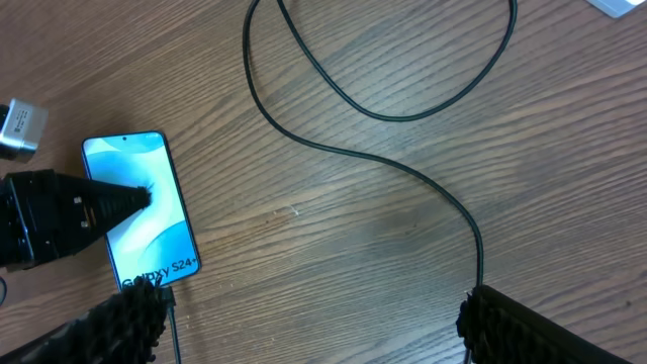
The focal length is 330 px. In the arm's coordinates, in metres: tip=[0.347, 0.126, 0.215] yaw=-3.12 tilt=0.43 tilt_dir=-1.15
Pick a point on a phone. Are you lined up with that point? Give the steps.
Phone: at (152, 242)
Spot straight below the gripper: (363, 210)
Error right in the picture: about -0.216 m
Error up in the picture: about -0.037 m
Picture right, in the arm's axes = (cos(yaw), sin(yaw)) = (cos(-3.12), sin(-3.12)) = (-1.000, -0.022)
Picture up, in the arm's axes = (-sin(yaw), cos(yaw)) = (0.022, -1.000)
Move = error right * picture right + error up * picture up = -0.216 * (-1.000, -0.022) + (-0.037) * (0.022, -1.000) = (0.215, 0.042) m
Goal = tip + move = (0.347, 0.126) + (0.215, 0.042) = (0.562, 0.168) m
Distance to move = sqrt(0.215^2 + 0.042^2) = 0.219 m
Lined up (within 0.02 m)? 0.219 >= 0.02, so no
